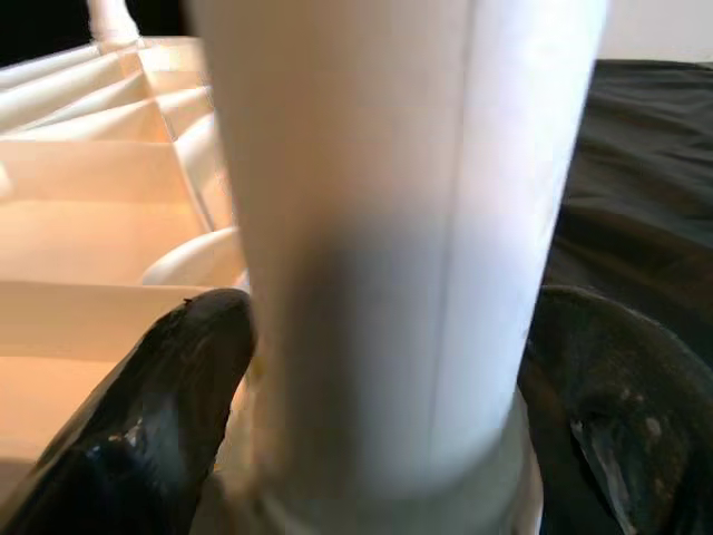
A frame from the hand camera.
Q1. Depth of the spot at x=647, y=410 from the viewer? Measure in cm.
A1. I'd estimate 6.1 centimetres.

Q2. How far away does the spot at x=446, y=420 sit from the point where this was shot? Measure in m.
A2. Close to 0.067 metres.

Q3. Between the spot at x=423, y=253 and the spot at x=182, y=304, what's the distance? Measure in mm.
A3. Roughly 47 millimetres.

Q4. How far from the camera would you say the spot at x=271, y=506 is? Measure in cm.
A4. The camera is 7.8 centimetres from the spot at x=271, y=506.

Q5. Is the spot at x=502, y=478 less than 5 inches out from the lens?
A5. yep

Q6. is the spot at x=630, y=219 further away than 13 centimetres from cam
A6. yep

